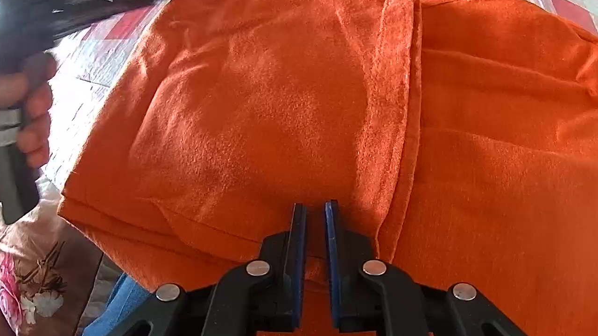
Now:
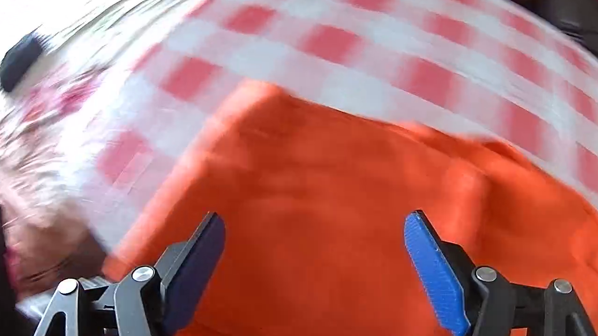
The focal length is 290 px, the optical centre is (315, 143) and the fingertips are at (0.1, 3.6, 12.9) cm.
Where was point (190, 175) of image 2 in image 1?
[118, 80]
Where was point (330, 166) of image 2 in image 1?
[249, 24]
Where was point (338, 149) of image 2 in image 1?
[258, 10]
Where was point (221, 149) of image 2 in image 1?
[146, 47]
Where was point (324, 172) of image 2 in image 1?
[243, 31]
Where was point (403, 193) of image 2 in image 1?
[326, 28]
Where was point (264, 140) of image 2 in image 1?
[186, 25]
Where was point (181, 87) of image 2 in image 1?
[123, 30]
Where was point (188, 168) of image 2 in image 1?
[119, 78]
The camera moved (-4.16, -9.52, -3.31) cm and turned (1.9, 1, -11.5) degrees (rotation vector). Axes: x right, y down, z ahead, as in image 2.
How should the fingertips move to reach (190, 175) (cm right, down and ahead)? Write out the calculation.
In image 1: (118, 80)
Lens distortion: too large to triangulate
Estimated depth ≈ 21.1 cm
Right of the camera ≈ -9.8 cm
Down from the camera ≈ 2.5 cm
Offset = (right, down, depth) − fingertips = (-9.8, 2.5, 21.1) − (0.1, 3.6, 12.9) = (-9.9, -1.1, 8.2) cm
Would closing now pinch that exact spot? no
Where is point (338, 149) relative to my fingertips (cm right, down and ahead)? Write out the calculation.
In image 1: (258, 10)
Lens distortion: too large to triangulate
Estimated depth ≈ 21.4 cm
Right of the camera = (x − centre x) × depth ÷ focal length = (338 − 315) × 21.4 ÷ 290 = 1.7 cm
Down from the camera = (y − centre y) × depth ÷ focal length = (149 − 143) × 21.4 ÷ 290 = 0.4 cm
Offset = (right, down, depth) − fingertips = (1.7, 0.4, 21.4) − (0.1, 3.6, 12.9) = (1.6, -3.2, 8.5) cm
Would closing now pinch that exact spot? no
